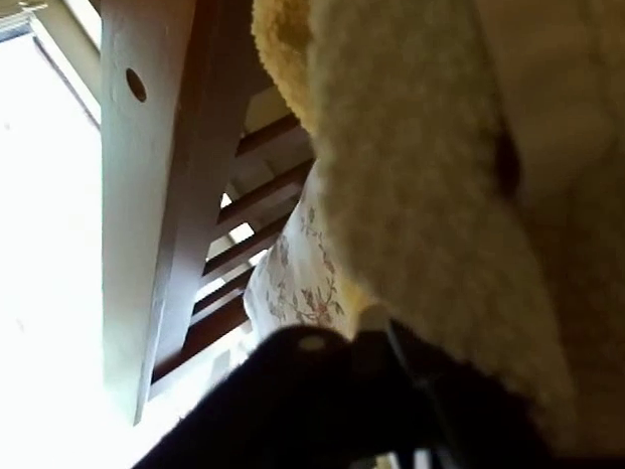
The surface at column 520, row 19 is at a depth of 8.6 cm.
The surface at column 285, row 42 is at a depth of 18.3 cm.
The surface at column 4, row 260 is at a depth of 100.8 cm.
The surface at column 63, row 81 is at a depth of 102.3 cm.
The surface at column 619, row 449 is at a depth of 11.8 cm.
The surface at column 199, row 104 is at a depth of 32.6 cm.
